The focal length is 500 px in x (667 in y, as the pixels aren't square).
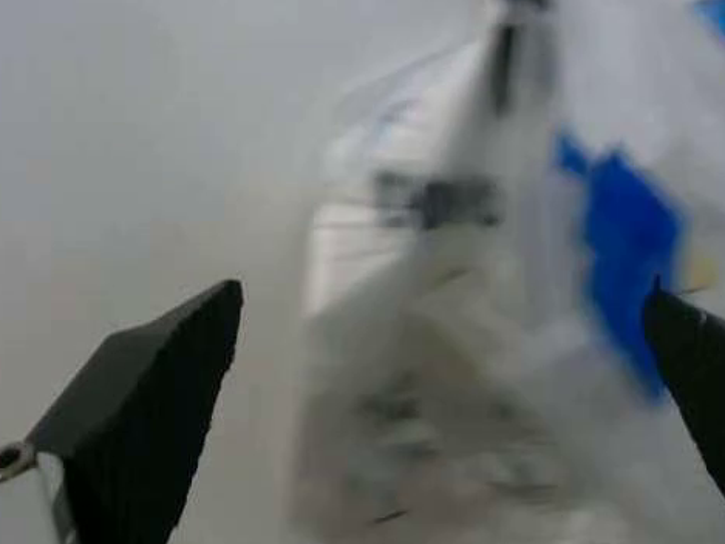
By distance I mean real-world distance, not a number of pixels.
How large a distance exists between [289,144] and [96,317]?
0.187 metres

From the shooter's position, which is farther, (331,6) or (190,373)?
(331,6)

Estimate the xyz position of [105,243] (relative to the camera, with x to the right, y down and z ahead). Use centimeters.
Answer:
(-19.8, -1.6, 40.1)

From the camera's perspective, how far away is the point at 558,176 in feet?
1.367

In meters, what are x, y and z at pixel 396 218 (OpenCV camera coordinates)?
(0.028, -0.031, 0.397)

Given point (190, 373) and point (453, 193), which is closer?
point (190, 373)

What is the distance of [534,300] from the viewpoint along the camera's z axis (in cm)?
43.1

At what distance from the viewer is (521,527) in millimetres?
461

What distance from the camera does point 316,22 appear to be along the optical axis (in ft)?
1.273

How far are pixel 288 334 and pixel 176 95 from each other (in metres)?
0.169

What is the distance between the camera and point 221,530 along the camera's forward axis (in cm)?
48.2

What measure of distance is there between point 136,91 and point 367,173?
0.174 metres

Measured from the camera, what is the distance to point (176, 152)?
15.51 inches

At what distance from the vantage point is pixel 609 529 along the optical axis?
475 millimetres

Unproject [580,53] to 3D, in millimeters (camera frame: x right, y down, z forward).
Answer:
(191, -143, 430)

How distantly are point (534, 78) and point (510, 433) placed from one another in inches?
9.13

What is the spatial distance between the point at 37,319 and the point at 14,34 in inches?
6.19

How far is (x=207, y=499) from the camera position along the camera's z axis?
1.545 feet

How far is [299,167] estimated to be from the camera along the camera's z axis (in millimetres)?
413

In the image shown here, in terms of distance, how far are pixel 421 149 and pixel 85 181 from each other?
254 mm
